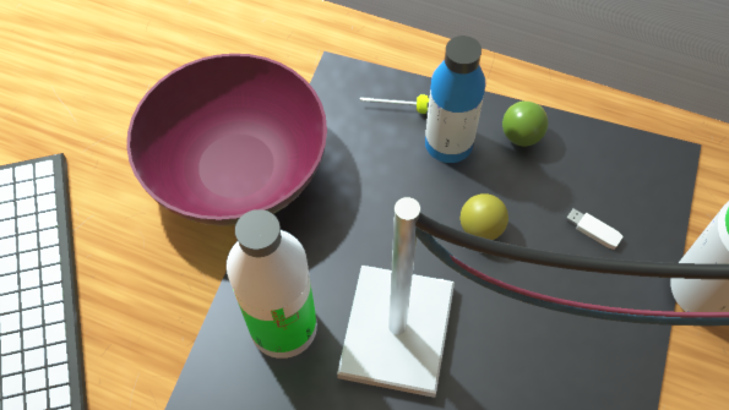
please estimate depth for the ball at column 484, row 217 Around 70.0cm.
how far away is the bottle at column 455, row 100 from the camera in this shot Around 69.2cm.
Along the viewing direction, how far away is pixel column 575, row 138? Around 78.8cm.
Please tell me the depth of pixel column 703, row 171 as seen from the camera. Around 77.1cm.
